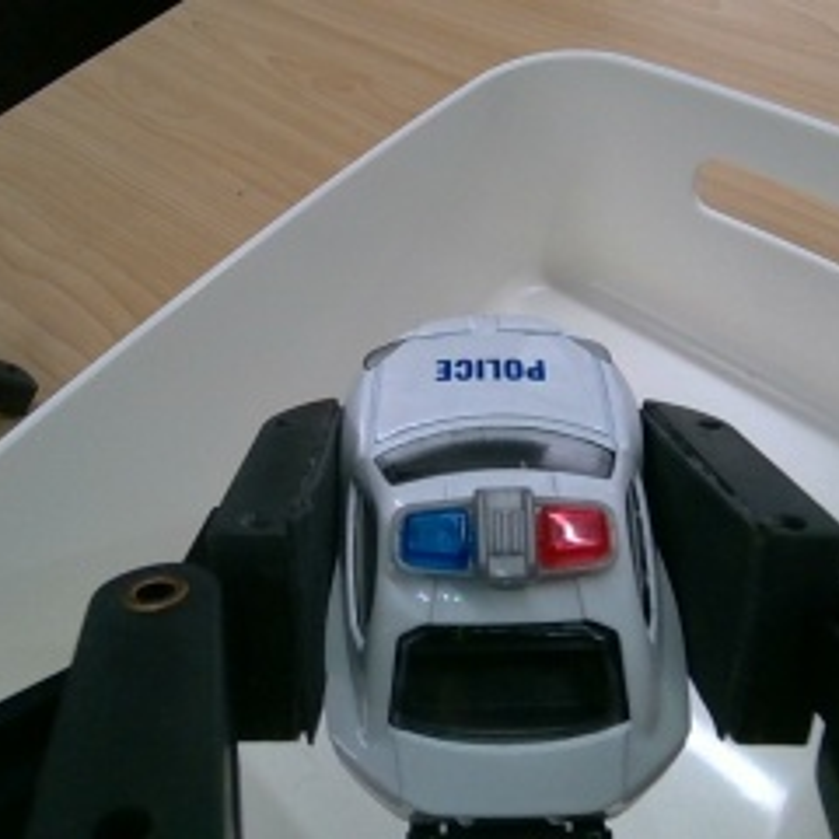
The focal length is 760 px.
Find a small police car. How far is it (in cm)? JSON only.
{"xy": [505, 641], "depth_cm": 7.9}
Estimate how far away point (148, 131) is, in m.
0.408
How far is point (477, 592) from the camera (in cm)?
8.1
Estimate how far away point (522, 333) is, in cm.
10.0
